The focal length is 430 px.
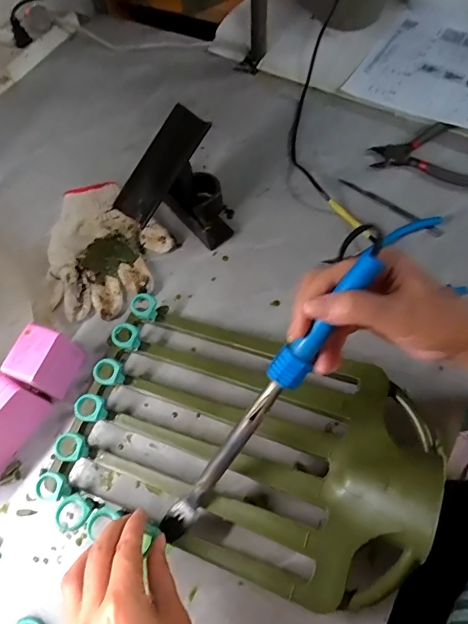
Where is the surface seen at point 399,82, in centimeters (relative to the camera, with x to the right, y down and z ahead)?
(23.9, -33.2, 61.6)

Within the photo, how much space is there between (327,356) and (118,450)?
24.0 centimetres

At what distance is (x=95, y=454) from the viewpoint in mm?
409

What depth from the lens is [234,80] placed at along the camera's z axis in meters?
0.694

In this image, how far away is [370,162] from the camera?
22.53 inches

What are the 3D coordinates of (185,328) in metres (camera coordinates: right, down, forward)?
(-0.053, 0.018, 0.463)

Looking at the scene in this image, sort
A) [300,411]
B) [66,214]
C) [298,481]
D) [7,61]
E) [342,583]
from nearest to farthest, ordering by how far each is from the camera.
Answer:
1. [342,583]
2. [298,481]
3. [300,411]
4. [66,214]
5. [7,61]

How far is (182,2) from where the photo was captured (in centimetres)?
79.8

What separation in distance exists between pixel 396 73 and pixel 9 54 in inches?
25.57

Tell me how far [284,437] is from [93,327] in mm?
254

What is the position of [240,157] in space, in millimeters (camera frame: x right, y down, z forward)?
(9, -216, 595)

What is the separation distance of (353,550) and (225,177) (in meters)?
0.439

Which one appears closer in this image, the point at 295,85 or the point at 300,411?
the point at 300,411

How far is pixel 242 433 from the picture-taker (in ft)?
1.083

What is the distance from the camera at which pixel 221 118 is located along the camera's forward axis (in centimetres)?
64.9

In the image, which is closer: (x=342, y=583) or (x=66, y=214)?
(x=342, y=583)

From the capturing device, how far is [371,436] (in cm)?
35.8

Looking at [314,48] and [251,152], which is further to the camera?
[314,48]

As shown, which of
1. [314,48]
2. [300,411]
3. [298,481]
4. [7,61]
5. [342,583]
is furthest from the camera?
[7,61]

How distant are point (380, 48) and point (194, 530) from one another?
0.655 meters

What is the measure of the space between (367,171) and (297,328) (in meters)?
0.359

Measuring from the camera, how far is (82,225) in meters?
0.547

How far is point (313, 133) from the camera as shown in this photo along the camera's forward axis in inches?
24.81
